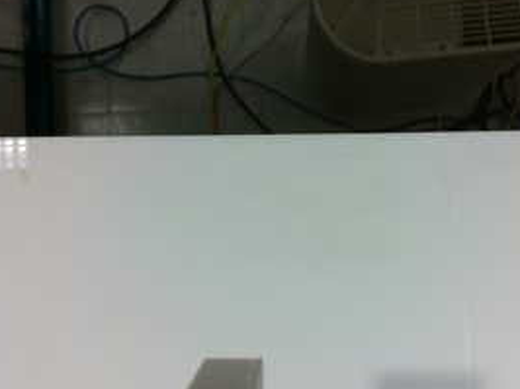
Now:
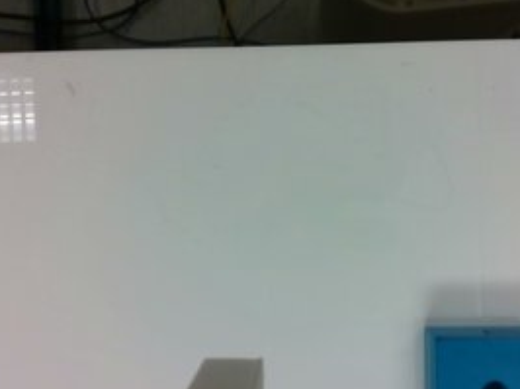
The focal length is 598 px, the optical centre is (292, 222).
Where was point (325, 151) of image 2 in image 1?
[277, 237]
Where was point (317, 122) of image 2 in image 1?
[269, 208]
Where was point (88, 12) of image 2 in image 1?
[79, 47]
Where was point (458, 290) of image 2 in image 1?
[408, 377]
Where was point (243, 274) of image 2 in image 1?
[193, 359]
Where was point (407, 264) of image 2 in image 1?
[357, 351]
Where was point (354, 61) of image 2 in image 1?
[307, 150]
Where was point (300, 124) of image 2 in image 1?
[252, 210]
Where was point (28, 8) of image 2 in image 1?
[18, 43]
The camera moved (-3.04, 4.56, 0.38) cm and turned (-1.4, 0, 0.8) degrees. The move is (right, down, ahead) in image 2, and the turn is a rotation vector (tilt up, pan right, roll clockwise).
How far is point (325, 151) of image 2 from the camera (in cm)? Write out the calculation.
Same point in image 1: (277, 237)
Lens distortion: small
Without the rotation = (277, 237) rotated by (1.4, 0, -0.8) degrees = (277, 223)
Parallax in y = 223 - 151 = 72 px
Pixels from centre = 223 - 222 = 1 px
Depth = (focal length · move down - pixels from centre · move ahead) / parallax = (598 · 4.56 - 1 · 0.38) / 72 = (2726.88 - 0.38) / 72 = 2726.5 / 72 = 37.9 cm
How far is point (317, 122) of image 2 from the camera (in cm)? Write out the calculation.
Same point in image 1: (269, 208)
Lens distortion: small
Without the rotation = (269, 208) rotated by (1.4, 0, -0.8) degrees = (269, 194)
Parallax in y = 194 - 122 = 72 px
Pixels from centre = 194 - 222 = -28 px
Depth = (focal length · move down - pixels from centre · move ahead) / parallax = (598 · 4.56 - (-28) · 0.38) / 72 = (2726.88 - (-10.64)) / 72 = 2737.52 / 72 = 38.0 cm
